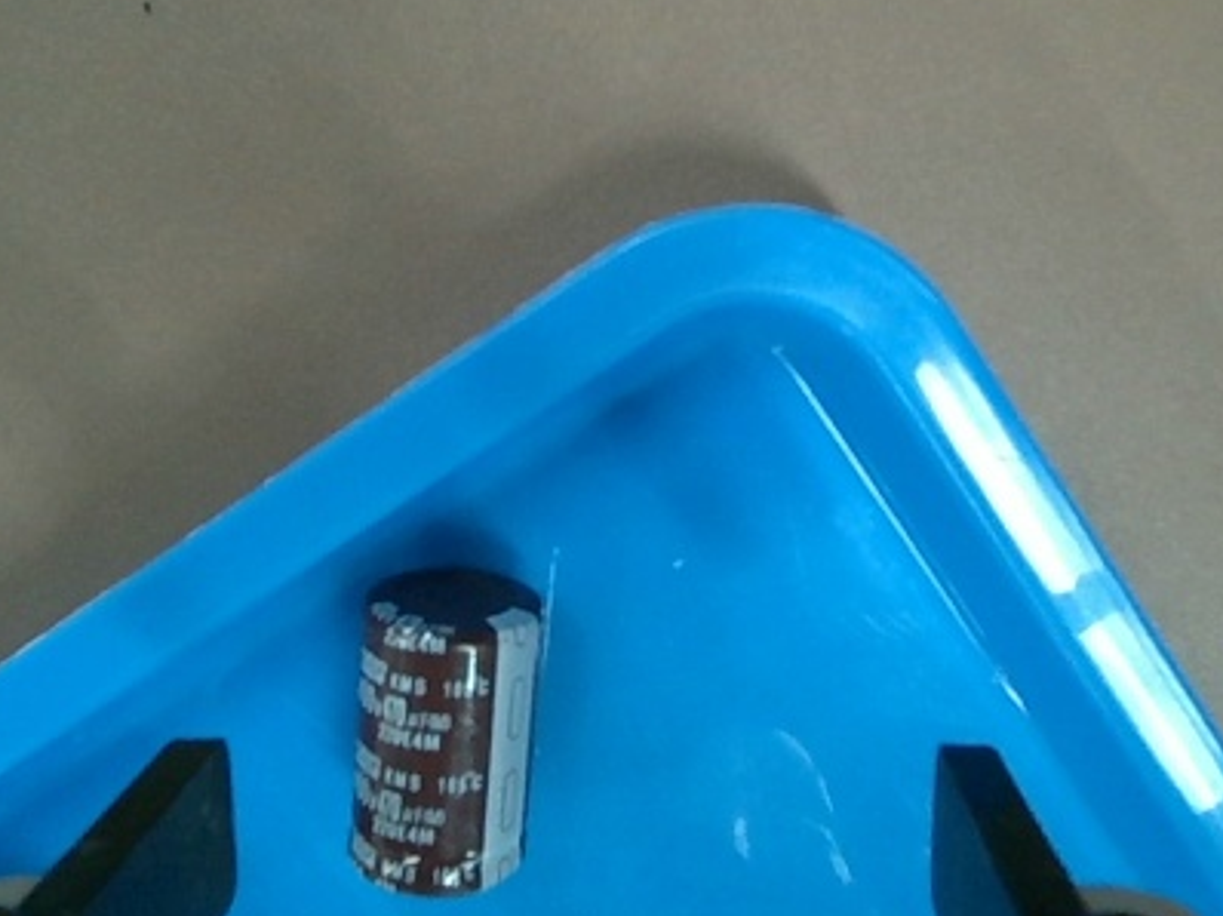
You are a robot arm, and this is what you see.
- Planning a pinch grasp on the capacitor: how wide is it? No need to be exact. Say it as you would aloud.
- three centimetres
- How far away from the viewer does the capacitor sit? No need to be exact. Say it as you would aloud.
- eighteen centimetres
